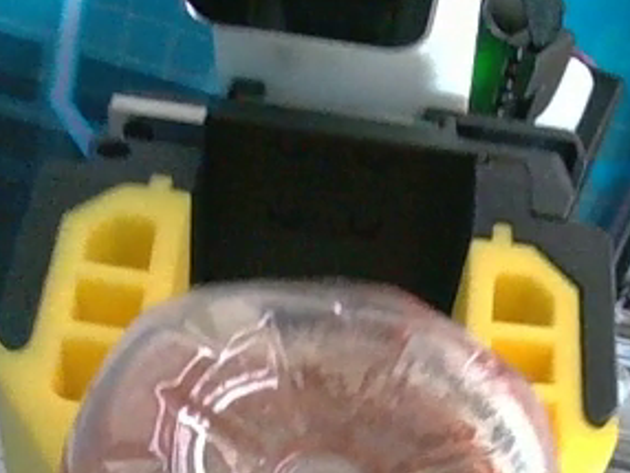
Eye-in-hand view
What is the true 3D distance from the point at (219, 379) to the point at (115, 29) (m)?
0.686
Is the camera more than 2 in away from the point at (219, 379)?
Yes
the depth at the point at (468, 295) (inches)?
5.6
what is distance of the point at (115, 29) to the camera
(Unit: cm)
73.6
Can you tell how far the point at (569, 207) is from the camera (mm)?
155
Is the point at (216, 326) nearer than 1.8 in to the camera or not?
No
